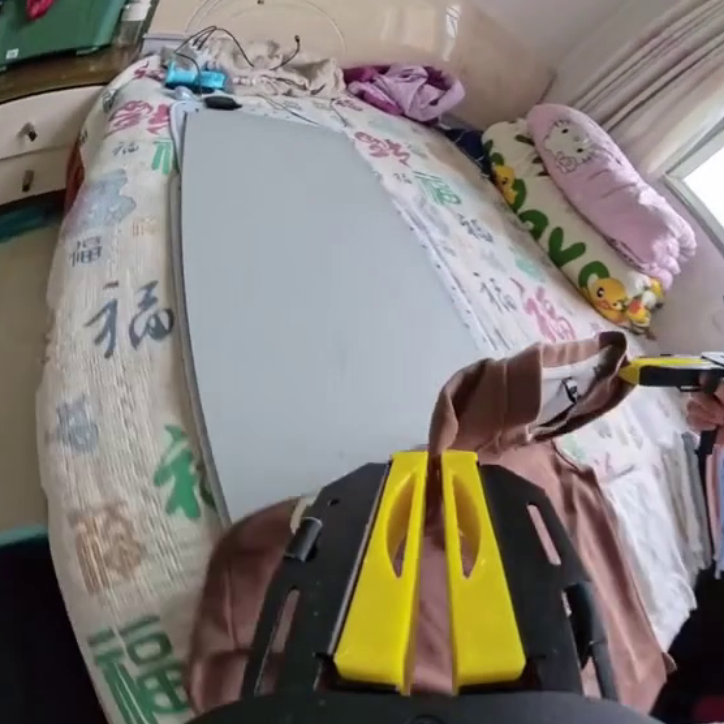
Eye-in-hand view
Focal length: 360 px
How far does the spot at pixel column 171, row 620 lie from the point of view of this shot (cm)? 20.8 cm
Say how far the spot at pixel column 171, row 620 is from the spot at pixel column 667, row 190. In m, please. 1.907 m
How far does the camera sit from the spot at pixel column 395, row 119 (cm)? 114.5 cm
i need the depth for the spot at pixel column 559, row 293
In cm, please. 88.0 cm
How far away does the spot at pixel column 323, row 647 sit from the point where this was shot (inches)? 2.2 in
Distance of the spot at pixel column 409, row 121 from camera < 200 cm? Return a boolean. true
